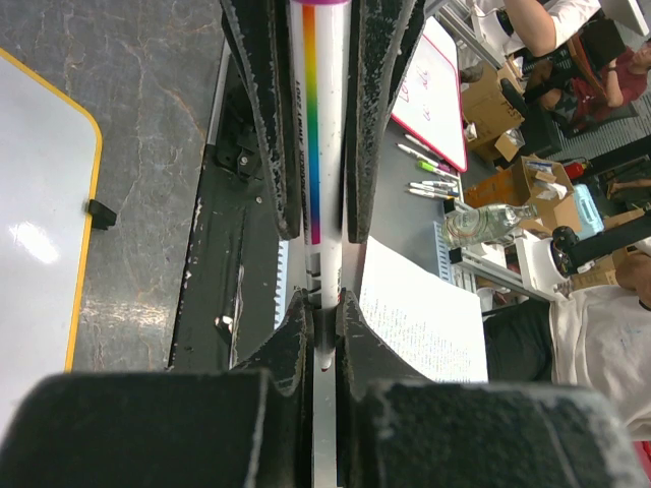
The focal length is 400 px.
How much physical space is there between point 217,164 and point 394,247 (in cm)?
32.7

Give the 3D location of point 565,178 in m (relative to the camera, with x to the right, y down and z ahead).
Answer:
(1.452, -0.414, 2.463)

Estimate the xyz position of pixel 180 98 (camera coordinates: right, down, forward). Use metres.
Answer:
(-0.189, -0.184, 0.495)

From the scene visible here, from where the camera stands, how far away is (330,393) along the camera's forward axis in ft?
1.659

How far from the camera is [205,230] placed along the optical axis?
462mm

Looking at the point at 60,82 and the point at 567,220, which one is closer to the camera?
the point at 60,82

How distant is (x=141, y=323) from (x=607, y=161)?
448.9 cm

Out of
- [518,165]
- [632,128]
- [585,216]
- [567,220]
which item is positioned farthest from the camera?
[632,128]

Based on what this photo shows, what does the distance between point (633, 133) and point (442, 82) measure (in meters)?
3.738

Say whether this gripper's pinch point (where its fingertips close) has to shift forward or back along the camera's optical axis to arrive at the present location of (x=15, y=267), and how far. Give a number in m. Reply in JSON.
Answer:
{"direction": "forward", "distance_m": 0.137}

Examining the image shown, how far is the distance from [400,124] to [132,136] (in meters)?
0.525

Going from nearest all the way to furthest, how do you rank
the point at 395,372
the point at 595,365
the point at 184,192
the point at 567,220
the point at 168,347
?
the point at 395,372
the point at 168,347
the point at 184,192
the point at 595,365
the point at 567,220

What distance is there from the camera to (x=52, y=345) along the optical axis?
11.94 inches

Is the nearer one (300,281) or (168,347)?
(168,347)

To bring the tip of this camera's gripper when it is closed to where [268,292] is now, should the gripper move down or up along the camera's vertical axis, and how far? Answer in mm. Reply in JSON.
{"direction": "down", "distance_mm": 38}

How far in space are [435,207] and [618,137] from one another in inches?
156.20

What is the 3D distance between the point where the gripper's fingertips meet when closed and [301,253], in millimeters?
398

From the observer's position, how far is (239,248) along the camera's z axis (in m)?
0.482

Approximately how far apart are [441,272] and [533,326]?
0.392m

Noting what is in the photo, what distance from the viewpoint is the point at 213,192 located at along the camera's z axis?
48.3 cm

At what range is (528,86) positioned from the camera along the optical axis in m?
3.448

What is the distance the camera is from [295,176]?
0.097 m

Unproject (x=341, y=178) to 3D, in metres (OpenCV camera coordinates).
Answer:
(0.002, -0.016, 0.095)

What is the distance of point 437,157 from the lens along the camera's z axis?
87.8cm

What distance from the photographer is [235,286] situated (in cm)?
46.3

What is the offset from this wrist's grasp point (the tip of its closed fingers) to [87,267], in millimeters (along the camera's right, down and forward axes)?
(-225, 2, 220)

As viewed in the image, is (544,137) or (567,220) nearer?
(567,220)
